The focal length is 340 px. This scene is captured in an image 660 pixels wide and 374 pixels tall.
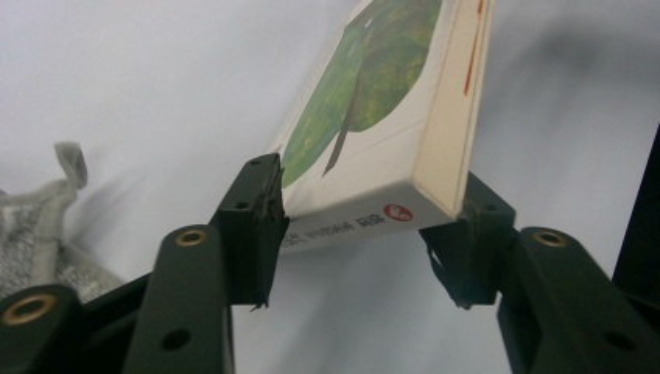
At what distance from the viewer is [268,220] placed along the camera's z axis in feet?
0.291

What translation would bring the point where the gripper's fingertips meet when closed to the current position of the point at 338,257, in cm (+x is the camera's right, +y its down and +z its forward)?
(-0.5, 3.5, 6.6)

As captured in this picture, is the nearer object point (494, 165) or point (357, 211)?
point (357, 211)

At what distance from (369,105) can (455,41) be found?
0.103 ft

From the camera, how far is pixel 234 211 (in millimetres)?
79

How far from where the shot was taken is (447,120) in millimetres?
80

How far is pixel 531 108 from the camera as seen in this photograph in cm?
23.5

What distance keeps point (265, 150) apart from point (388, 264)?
0.098 meters

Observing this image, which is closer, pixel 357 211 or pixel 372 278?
pixel 357 211

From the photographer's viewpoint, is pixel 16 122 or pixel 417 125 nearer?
pixel 417 125

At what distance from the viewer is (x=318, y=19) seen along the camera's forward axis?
265mm

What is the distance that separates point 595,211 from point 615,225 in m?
0.012

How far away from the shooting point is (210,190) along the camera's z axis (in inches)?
7.50

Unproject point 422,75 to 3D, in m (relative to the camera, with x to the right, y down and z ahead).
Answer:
(0.025, -0.030, 0.091)

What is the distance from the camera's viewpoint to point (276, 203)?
98mm

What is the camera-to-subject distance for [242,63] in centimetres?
23.8

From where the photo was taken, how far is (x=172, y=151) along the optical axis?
0.201 metres

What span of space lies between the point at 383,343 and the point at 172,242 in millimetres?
121

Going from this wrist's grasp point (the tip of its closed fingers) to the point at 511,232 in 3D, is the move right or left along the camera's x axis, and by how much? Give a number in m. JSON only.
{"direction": "right", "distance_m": 0.032}

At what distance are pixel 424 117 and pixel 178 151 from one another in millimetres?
167

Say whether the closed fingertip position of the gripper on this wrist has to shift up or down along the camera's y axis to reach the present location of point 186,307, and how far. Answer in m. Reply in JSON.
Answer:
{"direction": "down", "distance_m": 0.019}

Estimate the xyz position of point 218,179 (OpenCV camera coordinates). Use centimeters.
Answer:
(-6.4, -0.4, 19.4)

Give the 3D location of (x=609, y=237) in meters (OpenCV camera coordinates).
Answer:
(0.159, 0.029, 0.191)

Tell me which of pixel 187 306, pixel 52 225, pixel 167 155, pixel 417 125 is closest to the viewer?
pixel 187 306

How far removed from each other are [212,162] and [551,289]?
180 mm

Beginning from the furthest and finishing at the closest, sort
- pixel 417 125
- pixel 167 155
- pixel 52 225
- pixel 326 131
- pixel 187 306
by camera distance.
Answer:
1. pixel 167 155
2. pixel 52 225
3. pixel 326 131
4. pixel 417 125
5. pixel 187 306

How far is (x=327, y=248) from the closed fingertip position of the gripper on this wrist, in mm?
75
